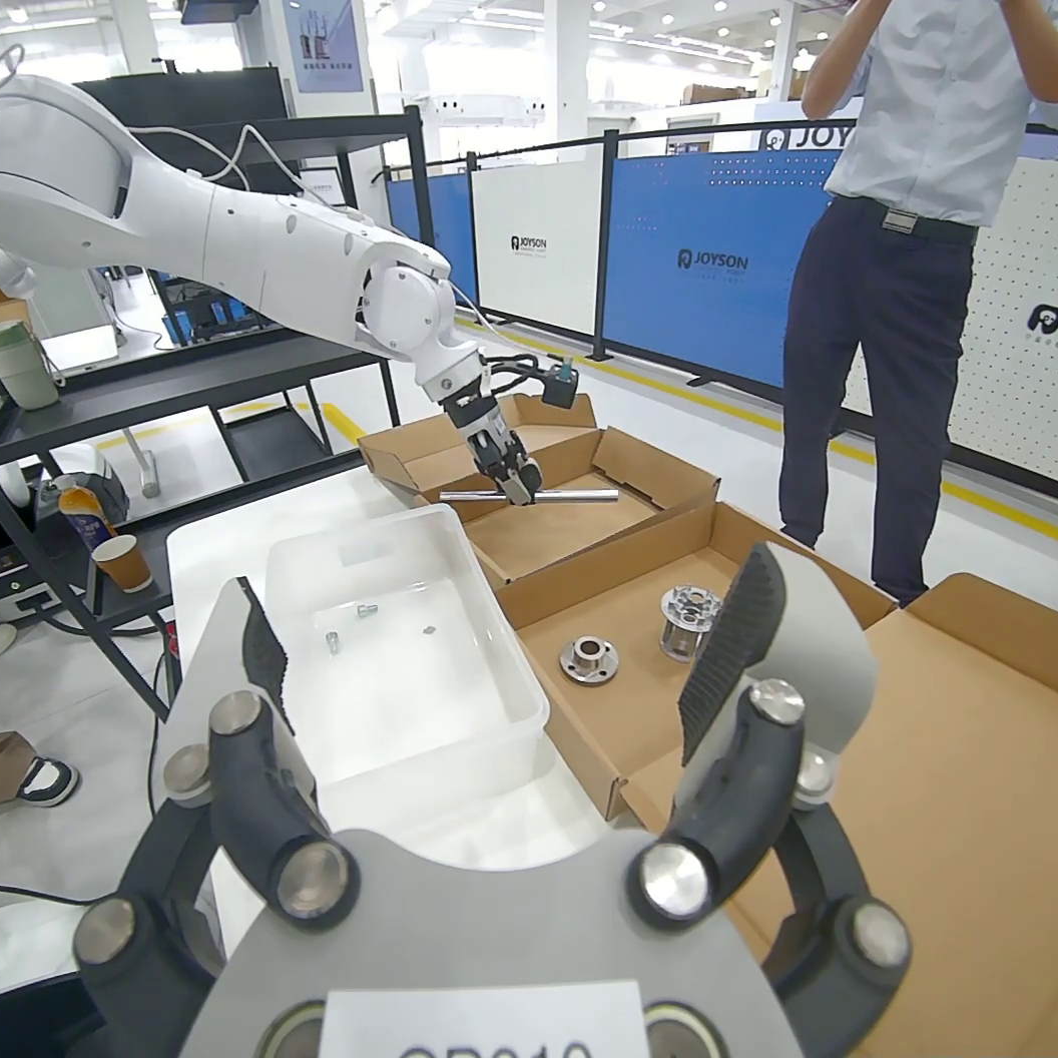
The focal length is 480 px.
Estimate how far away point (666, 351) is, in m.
2.526
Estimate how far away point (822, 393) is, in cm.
105.7
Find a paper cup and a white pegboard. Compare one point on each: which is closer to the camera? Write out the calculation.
Paper cup: at (117, 556), depth: about 87.1 cm
White pegboard: at (1013, 373), depth: about 145.2 cm
Compare the depths: 87.1 < 145.2
Closer to the camera: paper cup
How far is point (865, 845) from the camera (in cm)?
28.1
